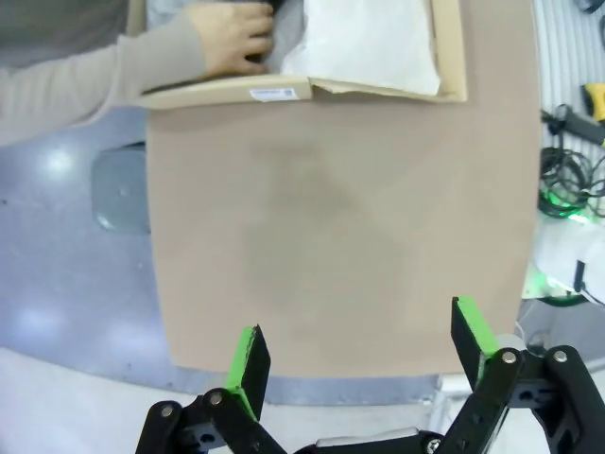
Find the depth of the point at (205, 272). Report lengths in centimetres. approximately 50.2 cm
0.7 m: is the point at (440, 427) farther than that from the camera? yes
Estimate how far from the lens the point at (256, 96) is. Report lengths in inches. approximately 15.4 in
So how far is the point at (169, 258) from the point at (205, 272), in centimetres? approximately 6.1 cm
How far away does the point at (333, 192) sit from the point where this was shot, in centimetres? approximately 46.9 cm
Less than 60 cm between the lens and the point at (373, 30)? yes
